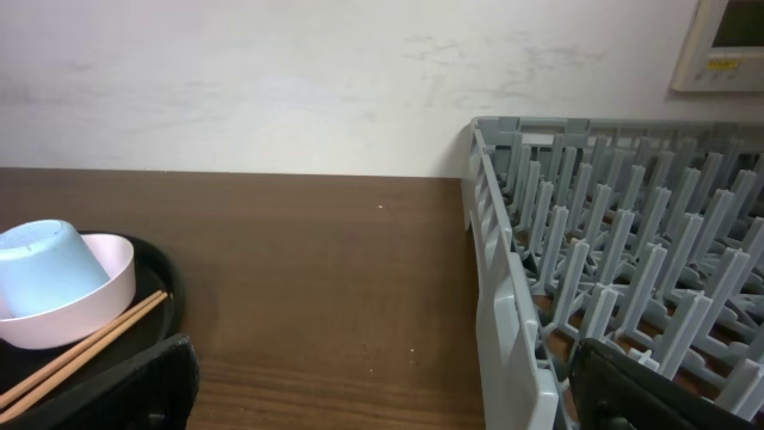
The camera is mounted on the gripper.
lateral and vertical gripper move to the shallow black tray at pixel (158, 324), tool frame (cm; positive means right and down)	-19.9, 16.2
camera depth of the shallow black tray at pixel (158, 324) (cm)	34.4
